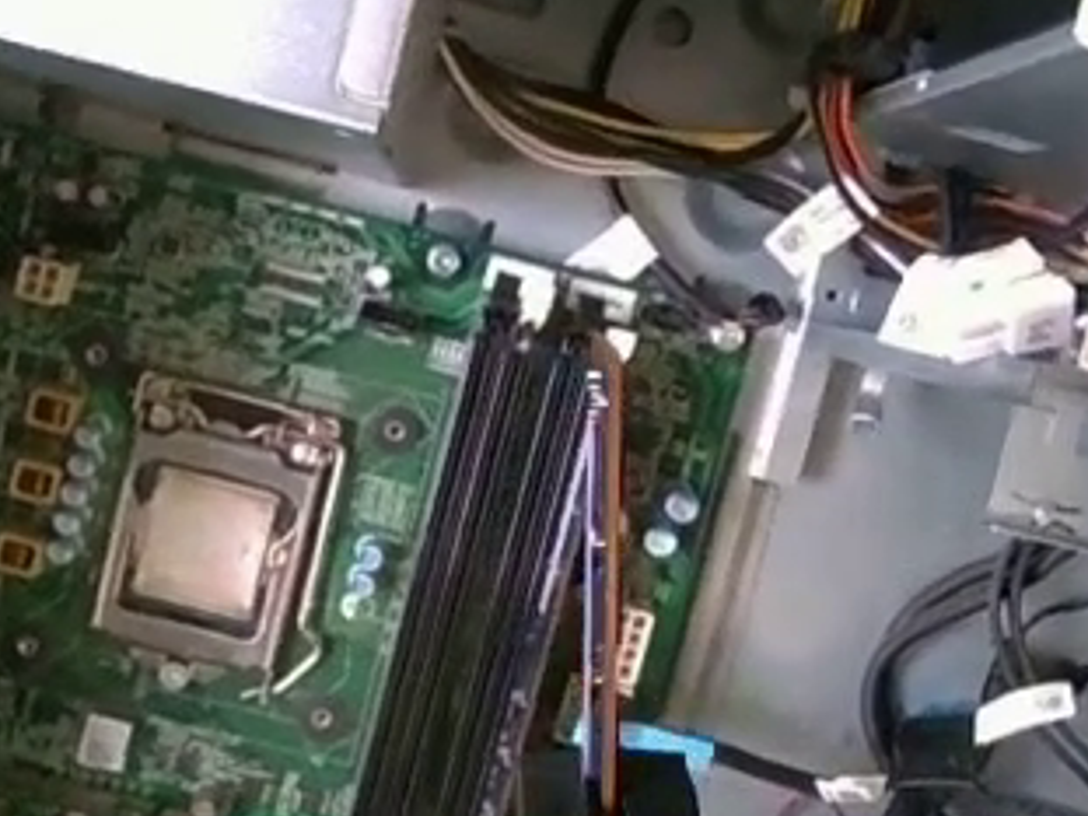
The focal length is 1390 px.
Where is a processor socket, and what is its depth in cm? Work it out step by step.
Location: (229, 478)
Opposite edges: (192, 661), (245, 396)
Size in the image = √((245 - 192)² + (661 - 396)²) = 270 px
Real size ≈ 6.7 cm
Distance = focal length · real size / size in the image = 1390 · 6.7 / 270 = 34.5 cm
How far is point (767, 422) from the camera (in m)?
0.35
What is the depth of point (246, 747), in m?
0.35
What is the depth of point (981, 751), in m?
0.34
